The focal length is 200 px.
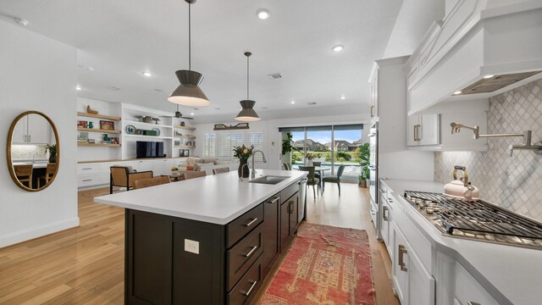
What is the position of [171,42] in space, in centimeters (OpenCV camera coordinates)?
(-142, -156, 279)

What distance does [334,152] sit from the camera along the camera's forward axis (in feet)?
25.3

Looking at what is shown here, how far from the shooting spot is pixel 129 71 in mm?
3875

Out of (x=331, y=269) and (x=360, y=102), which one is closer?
(x=331, y=269)

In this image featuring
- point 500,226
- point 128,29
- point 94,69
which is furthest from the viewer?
point 94,69

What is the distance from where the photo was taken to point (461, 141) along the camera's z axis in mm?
1670

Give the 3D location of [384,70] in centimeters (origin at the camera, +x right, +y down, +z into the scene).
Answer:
(155, -112, 268)

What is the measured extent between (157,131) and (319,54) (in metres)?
7.57

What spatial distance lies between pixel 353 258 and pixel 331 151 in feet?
18.9

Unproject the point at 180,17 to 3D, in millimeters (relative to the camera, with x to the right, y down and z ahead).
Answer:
(-1023, -1532, 2223)

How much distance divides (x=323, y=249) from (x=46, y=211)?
390 cm

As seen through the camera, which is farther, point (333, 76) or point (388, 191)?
point (333, 76)

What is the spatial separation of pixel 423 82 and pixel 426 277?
54.8 inches

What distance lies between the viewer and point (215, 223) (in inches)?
45.8

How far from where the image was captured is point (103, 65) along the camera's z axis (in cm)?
361

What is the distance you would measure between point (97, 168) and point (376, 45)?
7636 millimetres

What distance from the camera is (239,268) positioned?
1.35 m

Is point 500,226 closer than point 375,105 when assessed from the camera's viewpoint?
Yes

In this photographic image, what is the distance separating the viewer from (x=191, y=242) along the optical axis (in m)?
1.28

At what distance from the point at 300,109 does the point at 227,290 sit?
21.5 feet

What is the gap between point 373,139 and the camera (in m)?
3.07

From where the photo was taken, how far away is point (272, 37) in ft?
8.61

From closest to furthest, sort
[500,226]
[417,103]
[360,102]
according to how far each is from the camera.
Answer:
[500,226]
[417,103]
[360,102]
